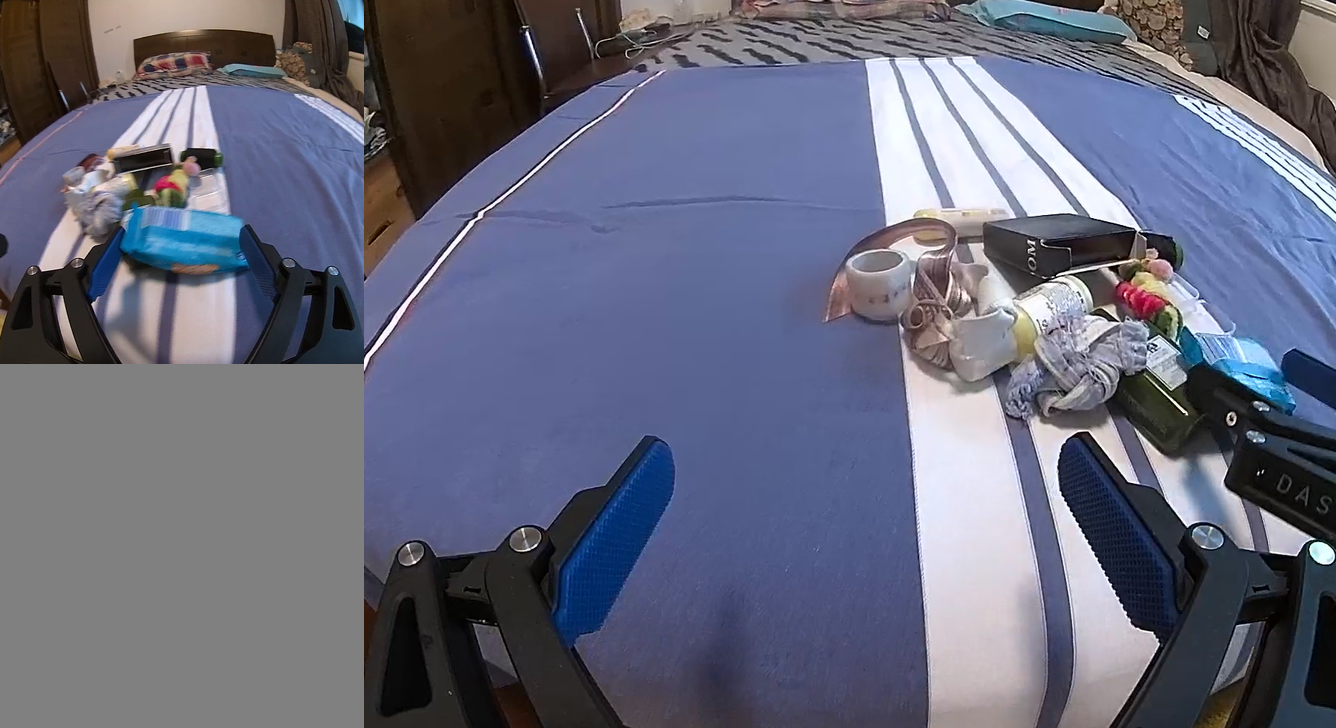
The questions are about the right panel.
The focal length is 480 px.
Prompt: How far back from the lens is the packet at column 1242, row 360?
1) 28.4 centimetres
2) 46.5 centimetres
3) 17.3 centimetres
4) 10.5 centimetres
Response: 3)

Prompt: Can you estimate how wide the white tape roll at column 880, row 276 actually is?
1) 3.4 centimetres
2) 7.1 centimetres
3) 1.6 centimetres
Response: 1)

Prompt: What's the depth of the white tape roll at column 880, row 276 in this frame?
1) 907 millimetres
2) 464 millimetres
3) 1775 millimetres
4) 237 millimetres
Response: 4)

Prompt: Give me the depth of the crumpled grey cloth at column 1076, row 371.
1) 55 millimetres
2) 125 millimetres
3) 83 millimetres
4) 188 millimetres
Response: 4)

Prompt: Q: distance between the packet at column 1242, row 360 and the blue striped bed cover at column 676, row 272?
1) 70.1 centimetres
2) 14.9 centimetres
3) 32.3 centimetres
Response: 3)

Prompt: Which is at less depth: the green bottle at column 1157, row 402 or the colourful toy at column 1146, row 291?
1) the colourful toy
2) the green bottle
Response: 2)

